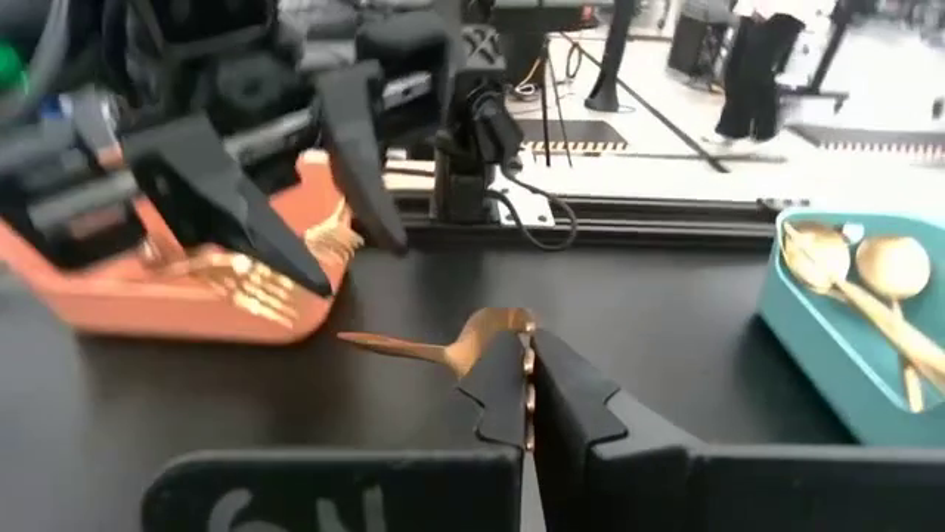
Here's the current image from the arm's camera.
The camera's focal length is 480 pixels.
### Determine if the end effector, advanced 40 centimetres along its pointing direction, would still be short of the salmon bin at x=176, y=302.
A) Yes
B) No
B)

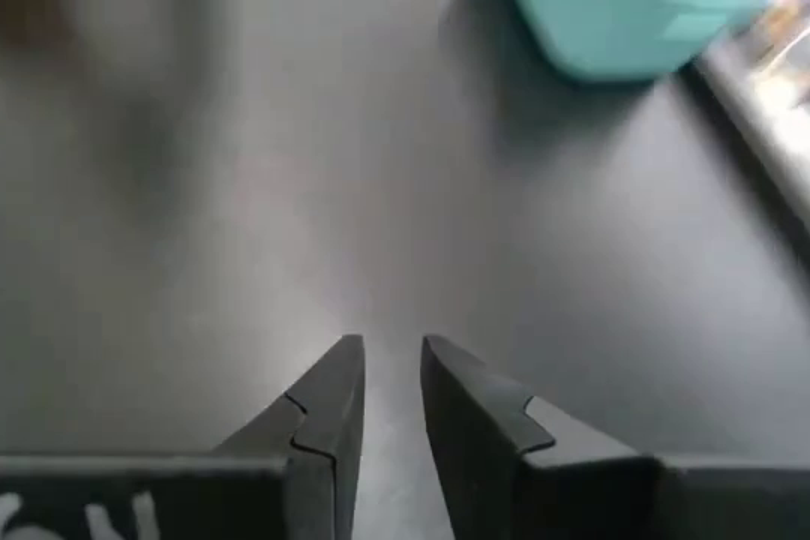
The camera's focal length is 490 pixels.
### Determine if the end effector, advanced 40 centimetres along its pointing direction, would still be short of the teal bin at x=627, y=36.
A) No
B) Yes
A)

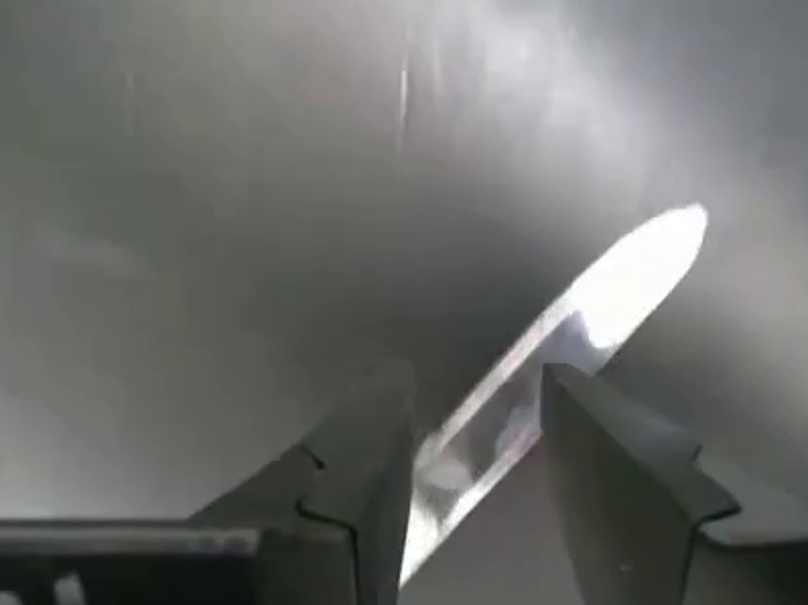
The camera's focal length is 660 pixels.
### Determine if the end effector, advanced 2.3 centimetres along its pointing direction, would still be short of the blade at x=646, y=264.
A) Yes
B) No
A)

